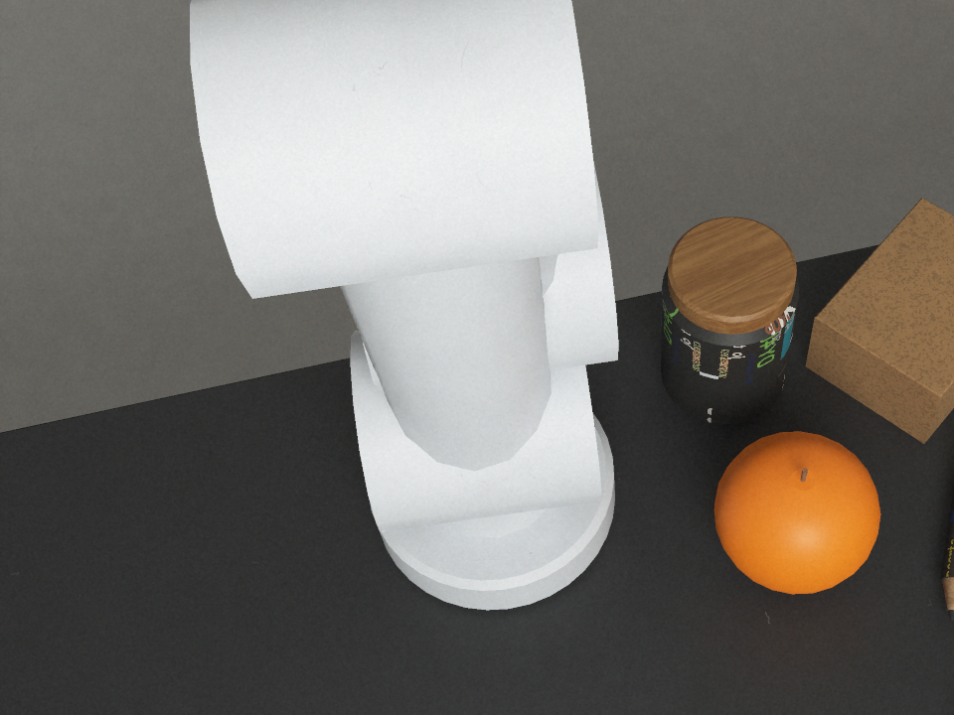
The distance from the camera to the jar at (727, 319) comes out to 70.5 centimeters.
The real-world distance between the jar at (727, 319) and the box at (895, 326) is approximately 10.9 centimeters.
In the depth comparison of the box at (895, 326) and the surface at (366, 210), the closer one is the surface at (366, 210).
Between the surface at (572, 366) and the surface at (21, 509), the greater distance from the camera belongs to the surface at (21, 509).
